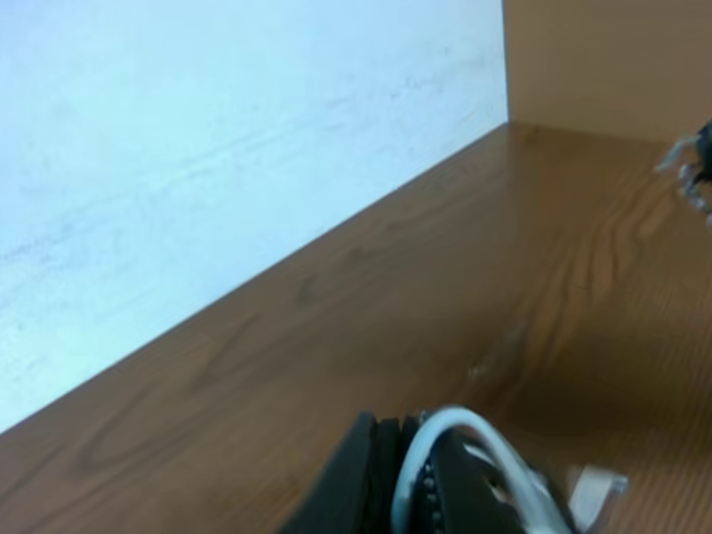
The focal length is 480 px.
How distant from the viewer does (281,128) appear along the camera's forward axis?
0.559 meters

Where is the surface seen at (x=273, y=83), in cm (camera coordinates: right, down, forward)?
(-8.9, -20.0, 53.6)

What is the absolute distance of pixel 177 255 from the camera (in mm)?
521

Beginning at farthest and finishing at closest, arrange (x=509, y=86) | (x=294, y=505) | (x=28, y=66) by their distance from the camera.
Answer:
1. (x=509, y=86)
2. (x=28, y=66)
3. (x=294, y=505)

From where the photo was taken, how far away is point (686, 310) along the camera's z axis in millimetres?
403

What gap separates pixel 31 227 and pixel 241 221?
0.637 ft

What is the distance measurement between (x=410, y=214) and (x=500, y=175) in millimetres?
159

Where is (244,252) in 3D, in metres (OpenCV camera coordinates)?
(-0.128, -0.016, 0.574)

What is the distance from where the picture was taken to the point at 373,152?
663mm

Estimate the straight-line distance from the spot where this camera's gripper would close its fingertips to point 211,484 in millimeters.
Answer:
321

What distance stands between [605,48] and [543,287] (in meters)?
0.445

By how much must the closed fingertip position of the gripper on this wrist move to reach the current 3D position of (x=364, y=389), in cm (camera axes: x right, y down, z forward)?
(0.0, 7.0, 31.6)

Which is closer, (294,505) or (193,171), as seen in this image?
(294,505)

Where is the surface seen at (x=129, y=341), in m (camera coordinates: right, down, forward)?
(-0.230, 0.077, 0.515)

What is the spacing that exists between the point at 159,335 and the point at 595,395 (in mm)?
432

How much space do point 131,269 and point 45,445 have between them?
168mm

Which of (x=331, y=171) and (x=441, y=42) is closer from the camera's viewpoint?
(x=331, y=171)

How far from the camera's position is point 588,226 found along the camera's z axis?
54.3 centimetres

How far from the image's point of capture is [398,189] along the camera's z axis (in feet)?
2.357

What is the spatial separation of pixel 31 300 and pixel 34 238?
0.056m

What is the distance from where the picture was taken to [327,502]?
6.3 centimetres

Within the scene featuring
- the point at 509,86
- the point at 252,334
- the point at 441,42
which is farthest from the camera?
the point at 509,86

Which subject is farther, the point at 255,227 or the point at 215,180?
the point at 255,227

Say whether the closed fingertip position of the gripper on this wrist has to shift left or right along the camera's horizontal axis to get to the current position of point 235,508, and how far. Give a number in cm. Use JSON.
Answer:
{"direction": "left", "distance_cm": 9.2}

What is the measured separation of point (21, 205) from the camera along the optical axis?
420 millimetres

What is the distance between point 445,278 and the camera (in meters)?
0.517

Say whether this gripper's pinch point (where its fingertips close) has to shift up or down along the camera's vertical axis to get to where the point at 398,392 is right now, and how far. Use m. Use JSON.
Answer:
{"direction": "down", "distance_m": 0.070}
